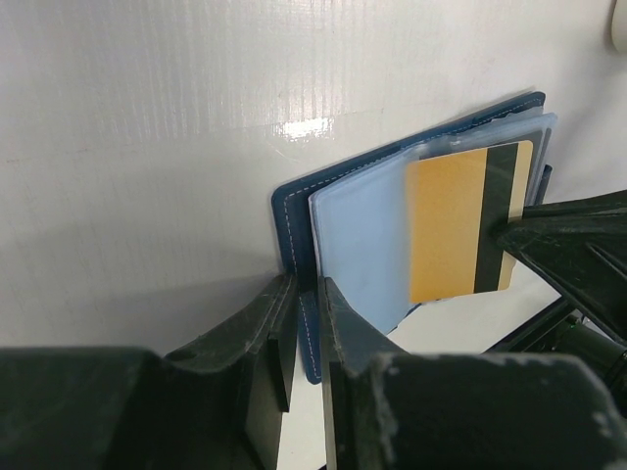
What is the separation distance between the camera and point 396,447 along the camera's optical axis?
2.9cm

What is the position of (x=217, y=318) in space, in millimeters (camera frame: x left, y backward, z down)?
(36, -139, 29)

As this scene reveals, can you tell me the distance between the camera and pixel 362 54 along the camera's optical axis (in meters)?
0.127

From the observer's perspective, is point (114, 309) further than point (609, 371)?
No

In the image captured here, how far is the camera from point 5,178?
0.085m

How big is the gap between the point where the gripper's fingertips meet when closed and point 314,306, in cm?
1.9

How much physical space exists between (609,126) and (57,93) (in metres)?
0.340

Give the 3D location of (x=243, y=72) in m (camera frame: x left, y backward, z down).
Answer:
(0.021, -0.107, -0.046)

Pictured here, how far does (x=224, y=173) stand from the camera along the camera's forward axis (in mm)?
117

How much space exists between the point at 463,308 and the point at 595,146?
0.156 m

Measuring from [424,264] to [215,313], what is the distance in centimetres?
10.6

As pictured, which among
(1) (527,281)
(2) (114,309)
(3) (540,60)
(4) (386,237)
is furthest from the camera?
(1) (527,281)

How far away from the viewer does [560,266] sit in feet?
0.589

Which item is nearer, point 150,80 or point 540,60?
point 150,80

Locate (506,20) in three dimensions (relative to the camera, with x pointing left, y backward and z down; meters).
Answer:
(-0.081, -0.162, -0.094)

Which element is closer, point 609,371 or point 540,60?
point 540,60

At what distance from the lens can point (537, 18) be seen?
0.174 meters

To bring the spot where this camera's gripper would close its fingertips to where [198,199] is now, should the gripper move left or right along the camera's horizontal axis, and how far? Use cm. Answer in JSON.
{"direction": "left", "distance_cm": 3.1}

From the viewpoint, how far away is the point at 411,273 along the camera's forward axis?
7.56 inches

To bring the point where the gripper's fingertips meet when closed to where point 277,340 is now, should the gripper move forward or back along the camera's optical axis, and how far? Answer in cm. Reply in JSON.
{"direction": "back", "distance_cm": 5.2}

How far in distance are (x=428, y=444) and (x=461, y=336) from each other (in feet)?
0.921

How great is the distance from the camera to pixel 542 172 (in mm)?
209

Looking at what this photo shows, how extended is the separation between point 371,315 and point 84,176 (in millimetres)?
134

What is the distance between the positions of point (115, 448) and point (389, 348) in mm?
59

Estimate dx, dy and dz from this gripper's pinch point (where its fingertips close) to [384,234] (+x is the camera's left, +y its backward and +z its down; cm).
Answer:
(-3.4, -1.7, -1.8)

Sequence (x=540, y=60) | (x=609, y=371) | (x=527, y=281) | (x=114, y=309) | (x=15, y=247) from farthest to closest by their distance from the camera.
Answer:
(x=609, y=371) > (x=527, y=281) > (x=540, y=60) > (x=114, y=309) > (x=15, y=247)

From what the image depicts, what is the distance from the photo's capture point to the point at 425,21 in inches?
5.40
